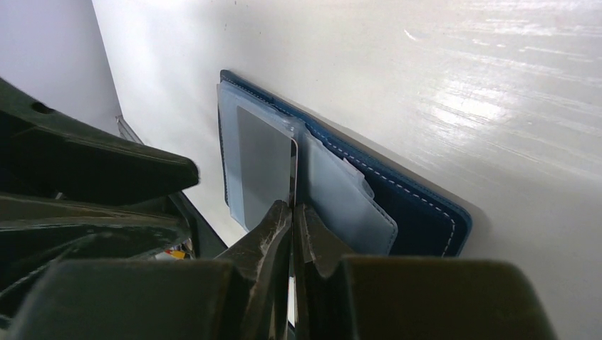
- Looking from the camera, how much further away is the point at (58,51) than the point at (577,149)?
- 44.0 cm
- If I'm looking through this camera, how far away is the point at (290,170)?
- 14.8 cm
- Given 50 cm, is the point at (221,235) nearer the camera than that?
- Yep
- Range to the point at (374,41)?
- 10.0 cm
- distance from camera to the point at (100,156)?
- 15.3 cm
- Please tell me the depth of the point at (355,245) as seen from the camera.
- 13.0 cm
